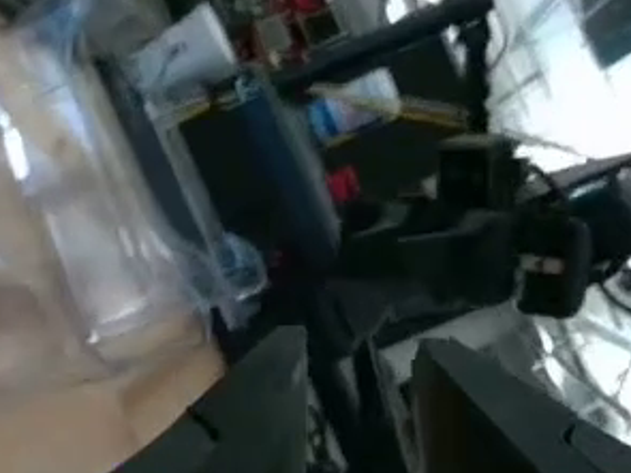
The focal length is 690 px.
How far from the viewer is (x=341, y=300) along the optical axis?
0.78 metres

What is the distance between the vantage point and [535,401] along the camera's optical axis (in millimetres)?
79

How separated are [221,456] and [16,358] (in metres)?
0.29

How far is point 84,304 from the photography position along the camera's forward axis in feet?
1.32

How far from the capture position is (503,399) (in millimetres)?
79

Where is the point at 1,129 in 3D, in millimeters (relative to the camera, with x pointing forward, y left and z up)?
(399, 184, 62)

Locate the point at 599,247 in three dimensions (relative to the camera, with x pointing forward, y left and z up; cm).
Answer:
(42.6, -17.4, -0.7)

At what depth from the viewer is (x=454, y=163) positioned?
47.8 centimetres

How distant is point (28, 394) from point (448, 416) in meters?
0.28

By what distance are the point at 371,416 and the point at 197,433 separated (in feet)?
3.43

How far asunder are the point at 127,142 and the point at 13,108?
277mm

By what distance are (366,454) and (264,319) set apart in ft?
1.30

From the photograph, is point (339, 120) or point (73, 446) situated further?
point (339, 120)

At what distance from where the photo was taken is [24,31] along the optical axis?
446mm

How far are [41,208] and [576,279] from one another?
32.2 cm

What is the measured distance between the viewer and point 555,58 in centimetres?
464.1

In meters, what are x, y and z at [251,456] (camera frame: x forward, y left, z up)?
(0.066, 0.006, -0.021)

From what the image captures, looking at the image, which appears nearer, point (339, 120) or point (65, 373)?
point (65, 373)

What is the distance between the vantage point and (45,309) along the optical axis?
1.199 ft

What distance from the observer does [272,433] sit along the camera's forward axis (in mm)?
72
